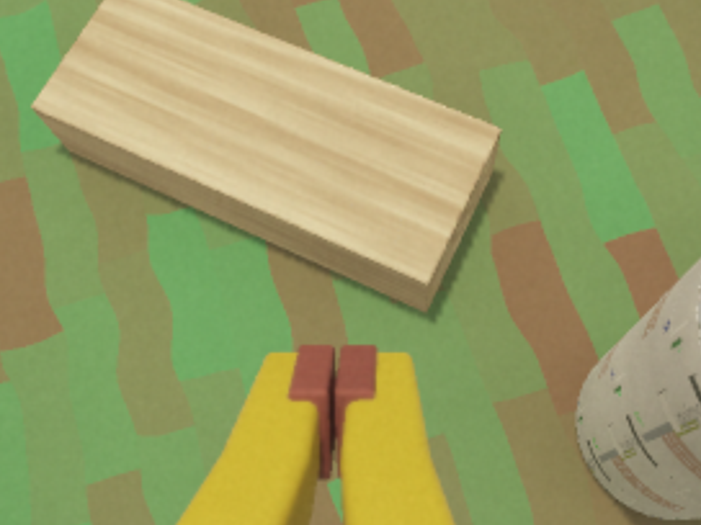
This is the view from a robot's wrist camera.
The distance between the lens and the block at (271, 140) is 10.7 inches.
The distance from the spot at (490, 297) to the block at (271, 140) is 3.4 inches.
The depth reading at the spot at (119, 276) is 11.8 inches.
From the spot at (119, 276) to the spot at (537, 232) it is 5.5 inches.
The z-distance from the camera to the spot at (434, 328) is 11.3 inches.
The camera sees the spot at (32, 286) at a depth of 11.8 inches.
